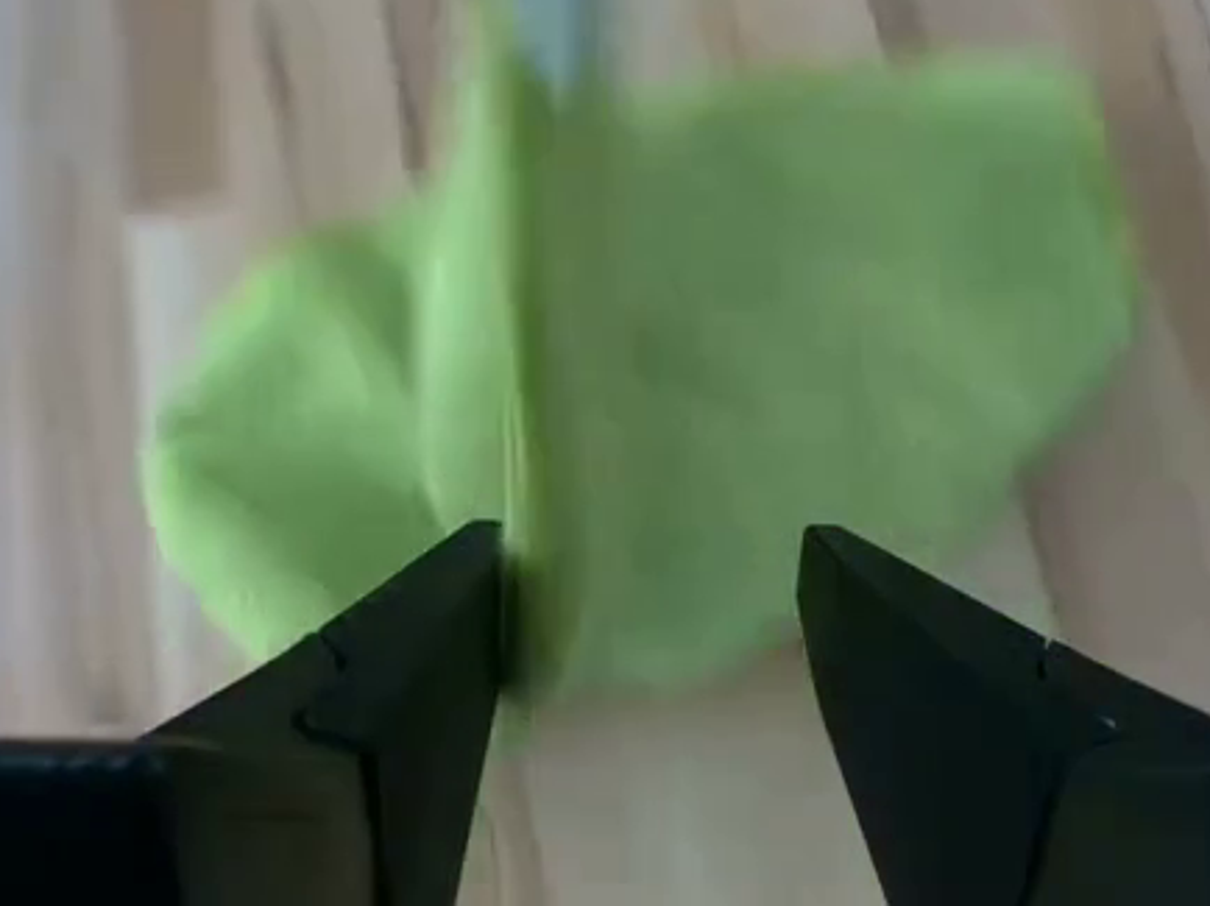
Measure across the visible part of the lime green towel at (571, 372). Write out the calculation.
Physical size ~ 21.3 cm
Opposite edges: (203, 360), (1089, 389)
Size in pixels = sqrt((1089 - 203)**2 + (389 - 360)**2) = 886 px
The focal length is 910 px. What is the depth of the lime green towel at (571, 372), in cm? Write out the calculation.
Depth = focal length * physical size / size in pixels = 910 * 21.3 / 886 = 21.9 cm
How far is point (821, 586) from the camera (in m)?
0.10
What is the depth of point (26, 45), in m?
0.28
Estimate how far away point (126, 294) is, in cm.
25.1
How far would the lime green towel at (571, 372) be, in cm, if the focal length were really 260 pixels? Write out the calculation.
Depth = focal length * physical size / size in pixels = 260 * 21.3 / 886 = 6.3 cm
